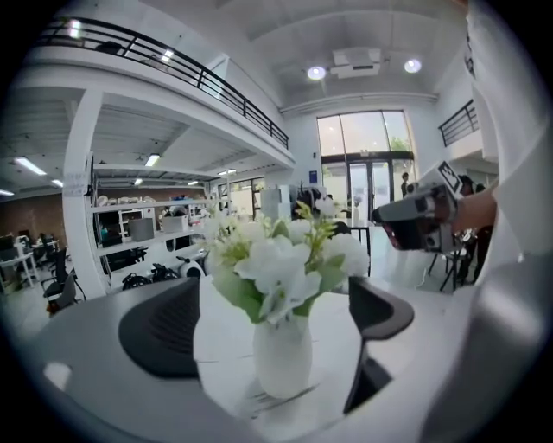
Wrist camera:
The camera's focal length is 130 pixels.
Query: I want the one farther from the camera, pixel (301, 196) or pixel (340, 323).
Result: pixel (301, 196)
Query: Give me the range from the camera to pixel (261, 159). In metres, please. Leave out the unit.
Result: 4.39
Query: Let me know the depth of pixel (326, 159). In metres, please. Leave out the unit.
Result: 4.54
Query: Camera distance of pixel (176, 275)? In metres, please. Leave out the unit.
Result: 1.17
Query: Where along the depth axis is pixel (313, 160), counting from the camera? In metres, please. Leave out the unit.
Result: 4.57
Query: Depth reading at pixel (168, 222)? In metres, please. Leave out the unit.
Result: 1.42
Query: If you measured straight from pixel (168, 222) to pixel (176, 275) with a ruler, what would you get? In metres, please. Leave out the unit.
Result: 0.71
